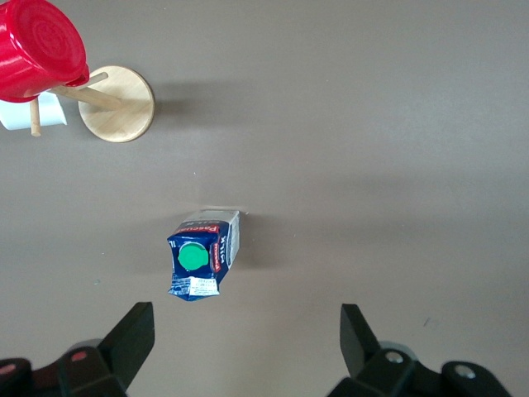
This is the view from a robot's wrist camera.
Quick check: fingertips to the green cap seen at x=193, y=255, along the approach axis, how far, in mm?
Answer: about 216 mm
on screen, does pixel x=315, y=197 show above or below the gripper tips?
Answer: above
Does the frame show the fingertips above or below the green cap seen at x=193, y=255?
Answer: below
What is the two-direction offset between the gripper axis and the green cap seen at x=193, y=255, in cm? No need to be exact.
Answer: left: 8 cm and down: 2 cm
